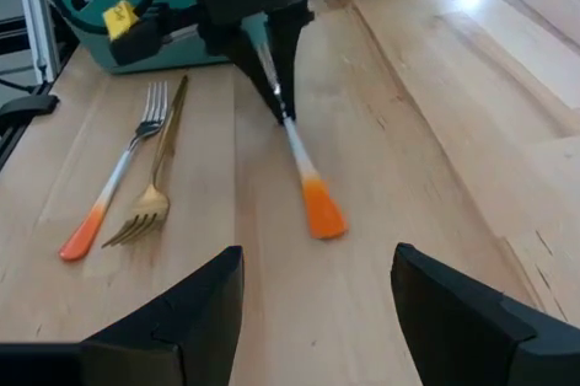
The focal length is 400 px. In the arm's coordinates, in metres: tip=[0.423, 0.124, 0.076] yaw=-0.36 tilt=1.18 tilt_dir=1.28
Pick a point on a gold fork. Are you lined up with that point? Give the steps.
Gold fork: at (149, 208)
Spot straight below the gripper: (344, 384)
Gap right in the picture ≈ -0.115 m
Gap up in the picture ≈ 0.115 m
Picture right, in the arm's axes = (cos(yaw), sin(yaw)) = (cos(-0.36), sin(-0.36)) = (0.936, -0.352)
Picture up, in the arm's axes = (-sin(yaw), cos(yaw)) = (0.352, 0.936)
Move = gap right × picture right + gap up × picture up = -0.115 × (0.936, -0.352) + 0.115 × (0.352, 0.936) = (-0.067, 0.148) m
Target = tip + move = (0.423, 0.124) + (-0.067, 0.148) = (0.356, 0.272) m
Distance to move = √((-0.067)² + 0.148²) = 0.162 m
Lined up (within 0.02 m)? 0.162 ≥ 0.02, so no
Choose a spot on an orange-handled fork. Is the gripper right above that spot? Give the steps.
Orange-handled fork: at (75, 248)
Spot straight below the gripper: (344, 384)
Gap right in the picture ≈ -0.155 m
Gap up in the picture ≈ 0.086 m
Picture right, in the arm's axes = (cos(yaw), sin(yaw)) = (cos(-0.36), sin(-0.36)) = (0.936, -0.352)
Picture up, in the arm's axes = (-sin(yaw), cos(yaw)) = (0.352, 0.936)
Move = gap right × picture right + gap up × picture up = -0.155 × (0.936, -0.352) + 0.086 × (0.352, 0.936) = (-0.115, 0.135) m
Target = tip + move = (0.423, 0.124) + (-0.115, 0.135) = (0.308, 0.259) m
Distance to move = √((-0.115)² + 0.135²) = 0.177 m
Lined up (within 0.02 m)? 0.177 ≥ 0.02, so no
